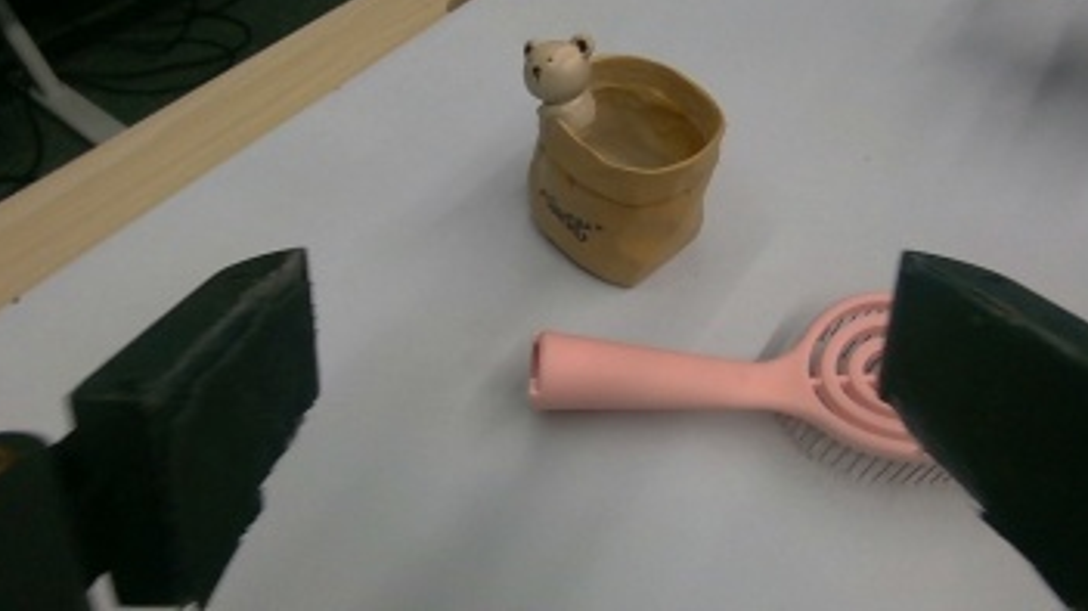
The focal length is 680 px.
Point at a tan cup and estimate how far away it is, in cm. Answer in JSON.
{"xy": [618, 175], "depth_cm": 26.5}
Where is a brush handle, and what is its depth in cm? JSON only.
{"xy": [590, 373], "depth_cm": 25.7}
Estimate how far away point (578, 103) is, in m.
0.277
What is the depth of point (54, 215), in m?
0.377
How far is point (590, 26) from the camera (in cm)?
46.3
